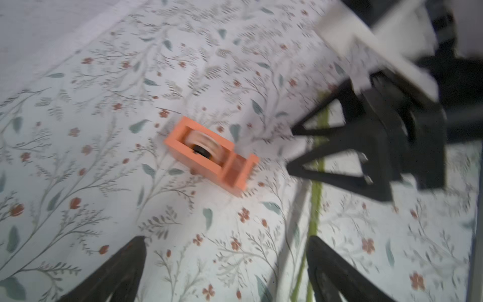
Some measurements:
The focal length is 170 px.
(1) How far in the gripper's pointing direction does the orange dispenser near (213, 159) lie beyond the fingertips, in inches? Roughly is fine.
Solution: Approx. 4 inches
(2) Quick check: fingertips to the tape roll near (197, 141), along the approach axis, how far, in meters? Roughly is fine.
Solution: Approx. 0.11 meters
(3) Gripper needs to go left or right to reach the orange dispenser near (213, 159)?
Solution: Left
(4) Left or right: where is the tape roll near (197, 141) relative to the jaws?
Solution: Left
